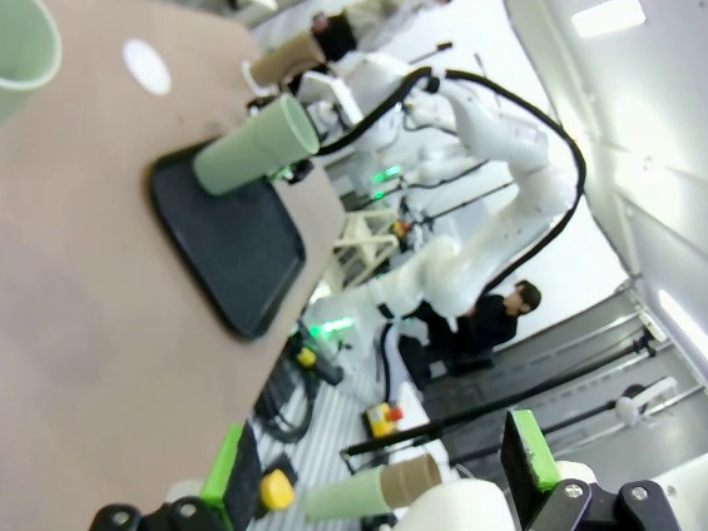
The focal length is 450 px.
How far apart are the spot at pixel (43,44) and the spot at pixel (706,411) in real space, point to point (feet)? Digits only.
12.7
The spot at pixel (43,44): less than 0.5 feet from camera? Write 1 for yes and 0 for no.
0
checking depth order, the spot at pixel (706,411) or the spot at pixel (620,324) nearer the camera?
spot at pixel (706,411)
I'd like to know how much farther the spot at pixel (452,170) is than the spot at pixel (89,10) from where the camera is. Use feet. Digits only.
5.9
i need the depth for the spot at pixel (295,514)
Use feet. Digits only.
2.4
